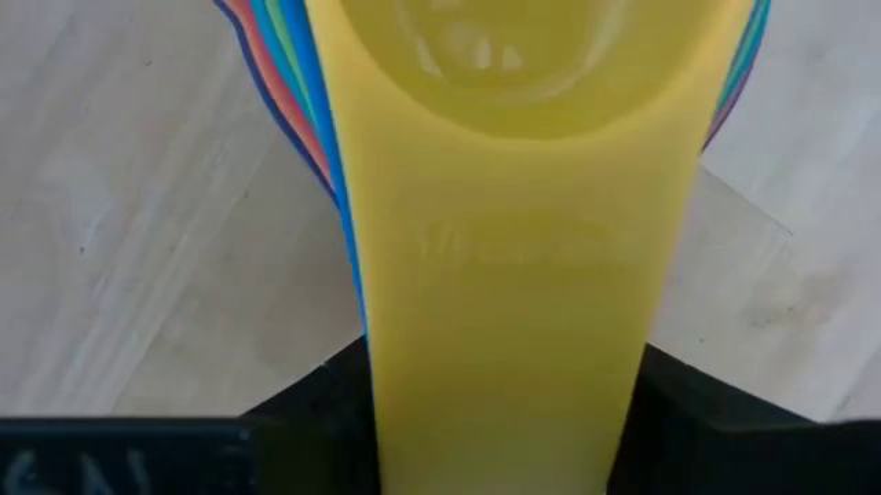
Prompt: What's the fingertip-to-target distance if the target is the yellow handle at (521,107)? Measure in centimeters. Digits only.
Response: 6.9

